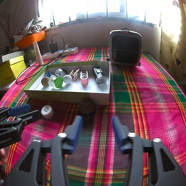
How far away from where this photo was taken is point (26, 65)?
19.09 inches

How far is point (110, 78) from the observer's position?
254 millimetres

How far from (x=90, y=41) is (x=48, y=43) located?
375mm

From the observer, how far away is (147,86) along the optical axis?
21.2 cm

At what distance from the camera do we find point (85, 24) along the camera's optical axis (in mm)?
489

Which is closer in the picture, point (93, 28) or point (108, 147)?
point (108, 147)

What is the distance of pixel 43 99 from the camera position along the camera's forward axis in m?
0.212

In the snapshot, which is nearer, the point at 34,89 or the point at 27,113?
the point at 27,113

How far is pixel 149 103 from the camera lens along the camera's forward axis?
0.565 ft

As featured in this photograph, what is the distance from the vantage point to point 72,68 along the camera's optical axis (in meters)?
0.298

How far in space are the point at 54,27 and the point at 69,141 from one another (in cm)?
79.0

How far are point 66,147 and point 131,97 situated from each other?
17.6 centimetres

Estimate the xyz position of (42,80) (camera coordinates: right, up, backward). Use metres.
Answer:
(-0.158, 0.039, -0.239)

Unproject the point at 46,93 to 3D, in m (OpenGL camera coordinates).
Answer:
(-0.109, 0.001, -0.187)

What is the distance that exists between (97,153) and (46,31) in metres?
0.846

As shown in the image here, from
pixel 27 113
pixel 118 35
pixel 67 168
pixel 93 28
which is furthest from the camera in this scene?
pixel 93 28

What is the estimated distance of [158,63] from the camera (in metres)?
0.335
